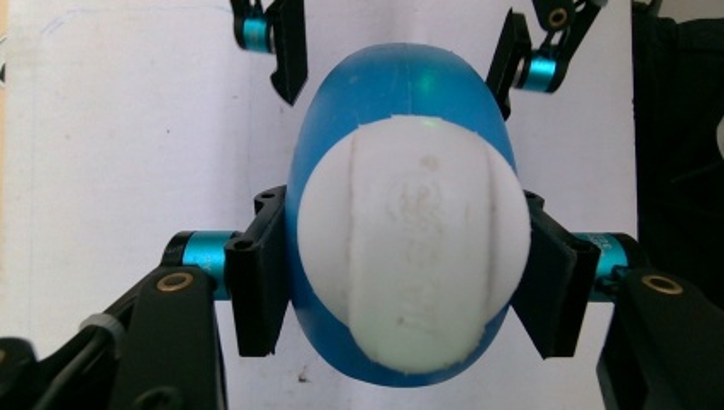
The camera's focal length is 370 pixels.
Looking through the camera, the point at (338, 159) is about 6.7 cm away.
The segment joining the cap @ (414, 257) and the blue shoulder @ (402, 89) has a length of 3.9 cm.
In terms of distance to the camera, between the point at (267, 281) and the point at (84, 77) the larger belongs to the point at (84, 77).
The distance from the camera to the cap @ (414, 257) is 6.0 cm.
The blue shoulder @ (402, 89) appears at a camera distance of 8.0 cm.
